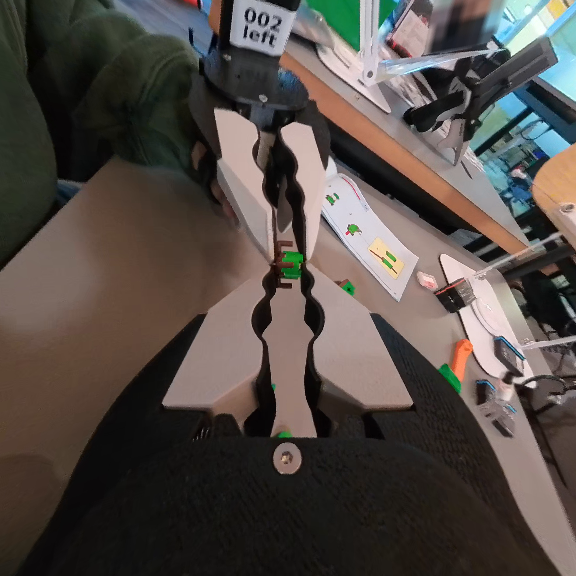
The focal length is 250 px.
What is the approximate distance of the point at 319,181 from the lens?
151 millimetres

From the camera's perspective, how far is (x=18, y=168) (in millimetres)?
150

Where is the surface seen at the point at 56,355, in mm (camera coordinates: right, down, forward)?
(-128, 37, 136)

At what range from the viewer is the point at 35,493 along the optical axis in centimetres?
11.1

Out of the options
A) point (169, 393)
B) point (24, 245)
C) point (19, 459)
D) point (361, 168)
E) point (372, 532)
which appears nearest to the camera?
point (372, 532)

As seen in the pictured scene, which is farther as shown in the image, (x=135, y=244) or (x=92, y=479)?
(x=135, y=244)

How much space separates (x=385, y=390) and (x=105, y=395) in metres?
0.151

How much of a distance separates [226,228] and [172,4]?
112.95 inches

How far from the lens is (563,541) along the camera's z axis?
0.265m

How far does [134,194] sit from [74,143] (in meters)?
0.068

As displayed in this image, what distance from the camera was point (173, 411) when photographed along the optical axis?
0.063 meters

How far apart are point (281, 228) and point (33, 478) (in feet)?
0.628

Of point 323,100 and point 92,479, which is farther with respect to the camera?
point 323,100

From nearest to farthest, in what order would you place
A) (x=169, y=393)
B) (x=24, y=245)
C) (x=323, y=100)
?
1. (x=169, y=393)
2. (x=24, y=245)
3. (x=323, y=100)

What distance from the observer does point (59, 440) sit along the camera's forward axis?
122 mm

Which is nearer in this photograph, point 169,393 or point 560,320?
point 169,393

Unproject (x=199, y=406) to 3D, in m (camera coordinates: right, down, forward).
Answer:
(-0.023, 0.031, 0.064)

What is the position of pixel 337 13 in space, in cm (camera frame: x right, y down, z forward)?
(11.0, -61.0, 54.4)

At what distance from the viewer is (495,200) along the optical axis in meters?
0.612

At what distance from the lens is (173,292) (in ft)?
0.602

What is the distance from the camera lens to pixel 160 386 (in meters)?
0.069

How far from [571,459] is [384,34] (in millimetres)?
1590

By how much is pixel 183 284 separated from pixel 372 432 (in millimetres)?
169
